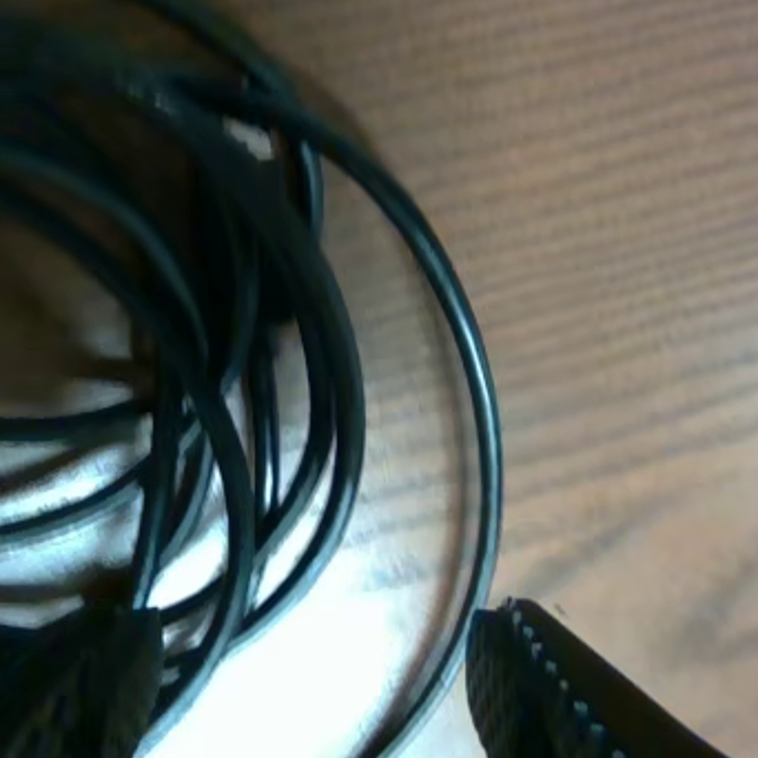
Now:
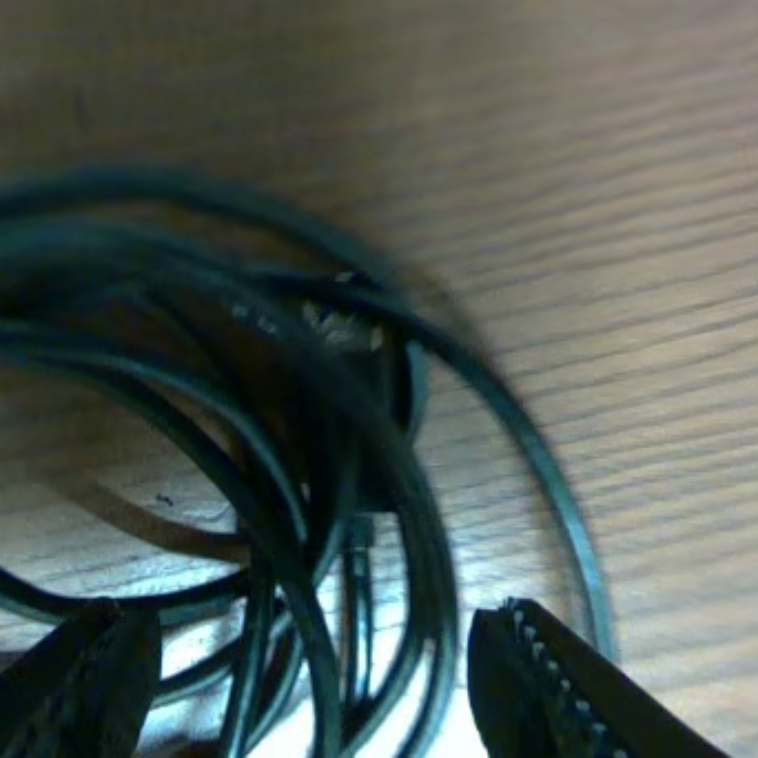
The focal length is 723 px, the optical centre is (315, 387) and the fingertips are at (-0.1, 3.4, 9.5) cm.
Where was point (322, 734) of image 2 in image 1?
[233, 549]
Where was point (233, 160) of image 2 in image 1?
out of view
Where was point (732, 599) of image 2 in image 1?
[599, 406]
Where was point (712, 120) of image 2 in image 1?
out of view
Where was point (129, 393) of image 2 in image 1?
[22, 208]
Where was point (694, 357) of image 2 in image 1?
[571, 178]
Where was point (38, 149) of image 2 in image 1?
out of view
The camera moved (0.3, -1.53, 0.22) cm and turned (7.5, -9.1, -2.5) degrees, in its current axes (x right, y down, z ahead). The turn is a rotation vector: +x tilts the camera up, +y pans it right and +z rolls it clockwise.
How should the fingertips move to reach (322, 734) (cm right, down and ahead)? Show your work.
Match in image 1: (233, 549)
Lens distortion: small
With the camera's turn undone = (233, 549) rotated by (-7.5, 9.1, 2.5) degrees = (338, 649)
Parallax in y = 649 − 734 = -85 px
Pixels from centre = 649 − 387 = 262 px
Depth = (focal length × move down − pixels from centre × move ahead) ÷ parallax = (723 × (-1.53) − 262 × 0.22) ÷ (-85) = (-1106.19 − 57.64) ÷ (-85) = -1163.83 ÷ (-85) = 13.7 cm
Right of the camera = (x − centre x) × depth ÷ focal length = (322 − 315) × 13.7 ÷ 723 = 0.1 cm
Down from the camera = (y − centre y) × depth ÷ focal length = (734 − 387) × 13.7 ÷ 723 = 6.6 cm
Offset = (right, down, depth) − fingertips = (0.1, 6.6, 13.7) − (-0.1, 3.4, 9.5) = (0.2, 3.2, 4.2) cm
Between the fingers? no
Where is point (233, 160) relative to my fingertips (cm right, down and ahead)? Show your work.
Match in image 1: out of view, so can't triangulate
Depth by eye ≈ 12.0 cm
Right of the camera = (x − centre x) × depth ÷ focal length = (233 − 315) × 12.0 ÷ 723 = -1.4 cm
Down from the camera = (y − centre y) × depth ÷ focal length = (160 − 387) × 12.0 ÷ 723 = -3.8 cm
Offset = (right, down, depth) − fingertips = (-1.4, -3.8, 12.0) − (-0.1, 3.4, 9.5) = (-1.3, -7.2, 2.5) cm
Between the fingers? no
